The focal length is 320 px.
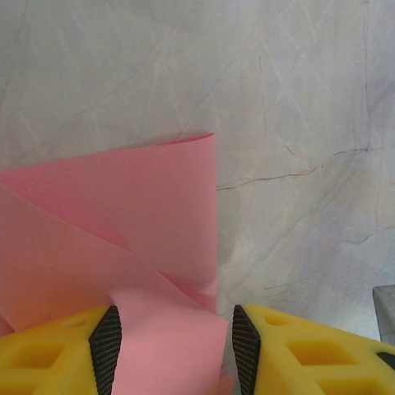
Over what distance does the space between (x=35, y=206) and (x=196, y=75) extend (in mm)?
50

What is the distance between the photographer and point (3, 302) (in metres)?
0.070

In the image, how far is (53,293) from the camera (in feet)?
0.250

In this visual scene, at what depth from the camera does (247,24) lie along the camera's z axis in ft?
0.285

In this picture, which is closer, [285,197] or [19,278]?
[19,278]

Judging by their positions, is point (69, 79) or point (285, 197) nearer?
point (69, 79)

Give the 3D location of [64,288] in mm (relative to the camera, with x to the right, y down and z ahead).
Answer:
(-33, 23, 78)

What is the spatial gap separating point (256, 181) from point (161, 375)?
0.246 ft

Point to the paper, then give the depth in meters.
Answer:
(118,214), 0.081 meters

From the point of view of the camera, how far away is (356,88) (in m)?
0.126

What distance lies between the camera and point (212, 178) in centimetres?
9.7

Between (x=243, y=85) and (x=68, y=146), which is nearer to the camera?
(x=68, y=146)

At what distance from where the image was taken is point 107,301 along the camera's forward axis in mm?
87

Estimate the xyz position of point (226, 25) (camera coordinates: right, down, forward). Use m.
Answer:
(0.007, -0.044, 0.083)

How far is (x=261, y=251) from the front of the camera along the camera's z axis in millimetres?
124

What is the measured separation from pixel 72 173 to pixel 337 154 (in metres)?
0.106

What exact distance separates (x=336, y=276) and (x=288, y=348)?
0.113m

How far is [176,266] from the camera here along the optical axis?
0.324 feet
